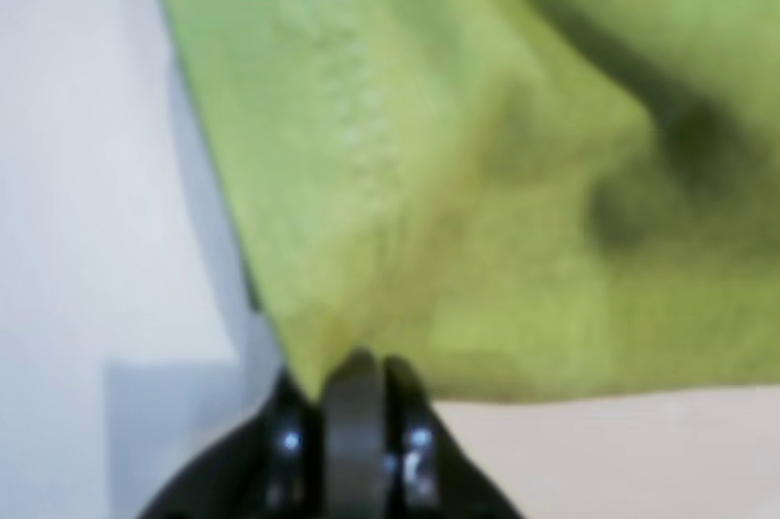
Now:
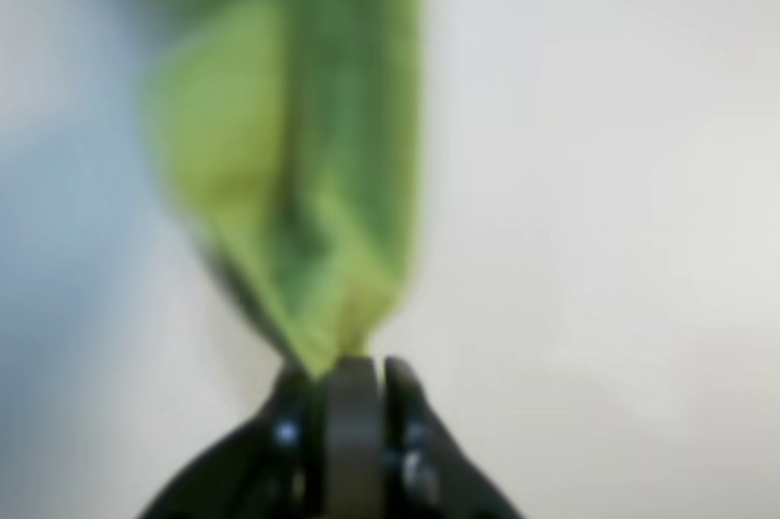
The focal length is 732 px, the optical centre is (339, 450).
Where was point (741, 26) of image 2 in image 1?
out of view
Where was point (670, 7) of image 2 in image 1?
out of view
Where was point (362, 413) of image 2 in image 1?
on the gripper
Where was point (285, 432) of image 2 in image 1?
on the gripper
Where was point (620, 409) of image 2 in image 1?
out of view
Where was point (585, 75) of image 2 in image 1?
out of view
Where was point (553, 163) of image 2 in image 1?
out of view
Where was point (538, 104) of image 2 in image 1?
out of view
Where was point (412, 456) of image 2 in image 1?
on the gripper
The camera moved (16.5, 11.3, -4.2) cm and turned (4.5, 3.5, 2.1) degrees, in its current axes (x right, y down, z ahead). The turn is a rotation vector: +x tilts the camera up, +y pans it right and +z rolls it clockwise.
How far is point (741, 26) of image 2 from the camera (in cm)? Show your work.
Match in image 1: out of view, so can't triangulate
Depth ≈ 18.1 cm
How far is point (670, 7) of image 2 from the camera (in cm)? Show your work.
Match in image 1: out of view, so can't triangulate
Depth ≈ 18.2 cm
